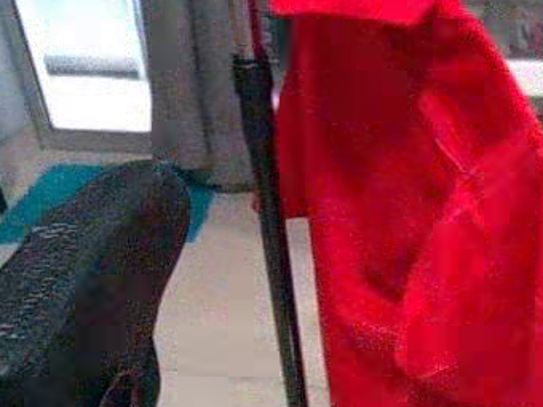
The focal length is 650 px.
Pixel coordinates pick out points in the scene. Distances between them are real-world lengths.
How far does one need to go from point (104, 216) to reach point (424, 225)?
1.208 feet

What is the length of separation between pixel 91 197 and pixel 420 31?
12.16 inches

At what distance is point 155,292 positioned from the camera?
9.3 centimetres

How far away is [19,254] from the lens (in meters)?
0.07

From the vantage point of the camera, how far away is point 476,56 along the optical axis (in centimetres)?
33.1

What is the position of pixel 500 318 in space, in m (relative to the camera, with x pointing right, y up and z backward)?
(0.135, -0.068, -0.376)

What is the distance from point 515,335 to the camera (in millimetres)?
376

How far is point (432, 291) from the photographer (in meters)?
0.40

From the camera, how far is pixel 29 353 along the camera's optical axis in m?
0.06

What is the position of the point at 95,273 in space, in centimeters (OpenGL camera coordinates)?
(-1.9, -0.7, -7.3)

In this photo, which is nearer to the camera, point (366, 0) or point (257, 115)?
point (366, 0)

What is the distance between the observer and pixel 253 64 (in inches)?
18.34

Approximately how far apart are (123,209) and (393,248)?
0.40 m

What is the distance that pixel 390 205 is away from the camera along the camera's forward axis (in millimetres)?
456

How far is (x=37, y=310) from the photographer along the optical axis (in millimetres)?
68

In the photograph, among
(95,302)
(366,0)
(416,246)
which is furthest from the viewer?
(416,246)

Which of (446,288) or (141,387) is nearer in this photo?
(141,387)

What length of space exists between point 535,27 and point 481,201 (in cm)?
80.8

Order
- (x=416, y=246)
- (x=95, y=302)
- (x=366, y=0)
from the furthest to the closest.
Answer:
(x=416, y=246) → (x=366, y=0) → (x=95, y=302)

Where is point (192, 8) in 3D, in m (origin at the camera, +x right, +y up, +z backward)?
(-0.160, 0.401, -1.332)

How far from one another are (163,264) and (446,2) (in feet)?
0.94

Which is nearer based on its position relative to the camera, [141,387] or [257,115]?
[141,387]

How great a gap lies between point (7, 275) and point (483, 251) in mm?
328
